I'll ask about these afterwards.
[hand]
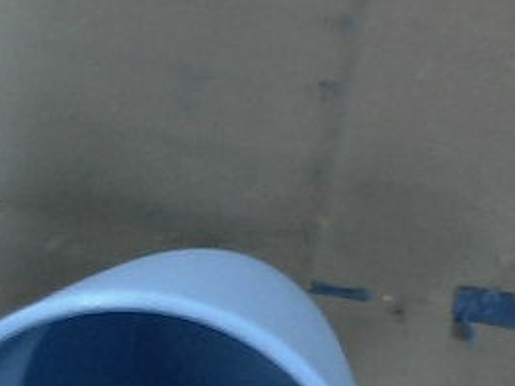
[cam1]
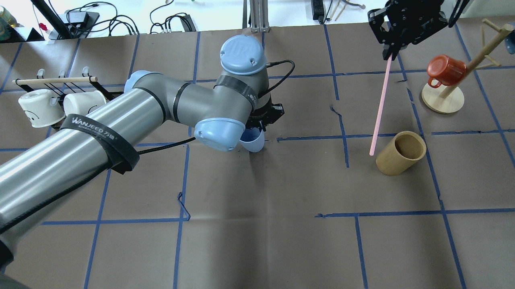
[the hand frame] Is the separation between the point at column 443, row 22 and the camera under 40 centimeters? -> Yes.
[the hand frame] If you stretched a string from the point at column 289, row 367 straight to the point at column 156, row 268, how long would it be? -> 4.8 centimeters.
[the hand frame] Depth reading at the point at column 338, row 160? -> 25.3 centimeters.
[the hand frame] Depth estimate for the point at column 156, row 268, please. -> 18.0 centimeters.
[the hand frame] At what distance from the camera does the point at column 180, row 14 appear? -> 24.8 centimeters.
